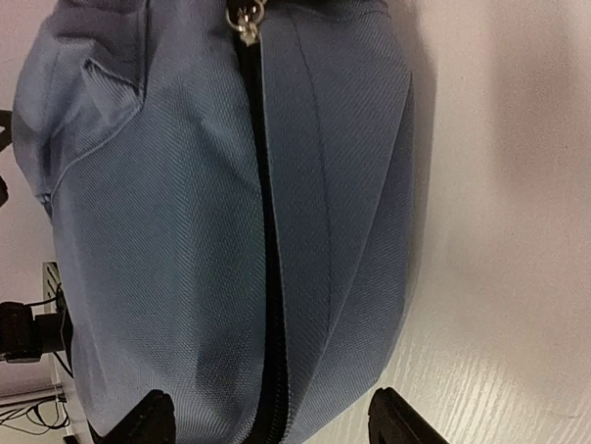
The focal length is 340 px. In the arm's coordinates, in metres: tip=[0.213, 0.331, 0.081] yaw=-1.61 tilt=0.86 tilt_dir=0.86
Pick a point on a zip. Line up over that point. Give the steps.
Zip: at (274, 328)
Where the gripper would land: (347, 369)
Error right in the image ≈ -0.008 m
Error up in the image ≈ 0.023 m
Image right, in the arm's axes = (cos(yaw), sin(yaw)) = (cos(-1.61), sin(-1.61)) = (-0.039, -0.999)
Image up, in the arm's axes = (-sin(yaw), cos(yaw)) = (0.999, -0.039)
Move = error right × image right + error up × image up = -0.008 × (-0.039, -0.999) + 0.023 × (0.999, -0.039) = (0.023, 0.007) m
New position = tip + move = (0.213, 0.331) + (0.023, 0.007) = (0.236, 0.338) m
Distance to move = √(0.023² + 0.007²) = 0.024 m
Lined up before moving (within 0.02 m)? 0.024 ≥ 0.02, so no
